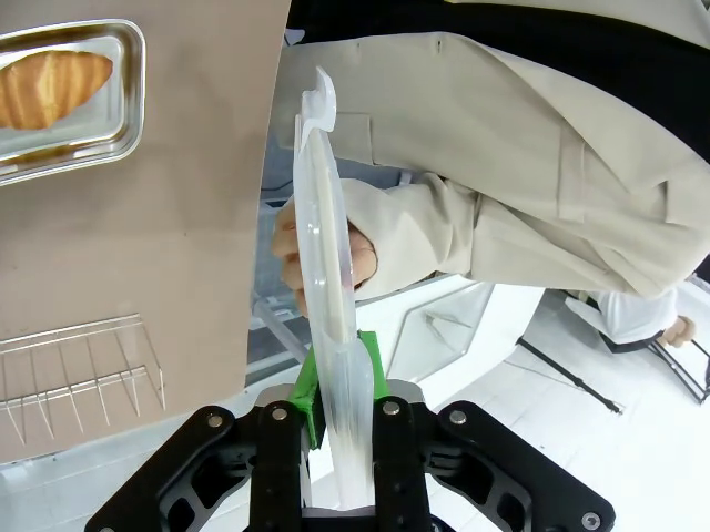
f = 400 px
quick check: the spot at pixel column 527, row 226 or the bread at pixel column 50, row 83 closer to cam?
the bread at pixel column 50, row 83

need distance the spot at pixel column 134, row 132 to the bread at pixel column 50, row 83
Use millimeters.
111 millimeters

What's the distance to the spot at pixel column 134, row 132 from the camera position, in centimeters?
34.3 centimeters

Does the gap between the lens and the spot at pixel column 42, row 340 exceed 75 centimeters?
no

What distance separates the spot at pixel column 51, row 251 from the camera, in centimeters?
33.5 centimeters

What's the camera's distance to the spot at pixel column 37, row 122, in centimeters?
24.9 centimeters

